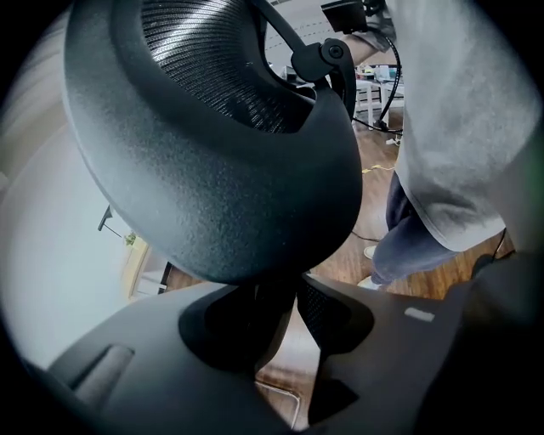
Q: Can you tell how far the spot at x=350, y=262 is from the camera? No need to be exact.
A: Roughly 82 cm
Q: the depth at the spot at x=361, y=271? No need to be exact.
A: Roughly 75 cm
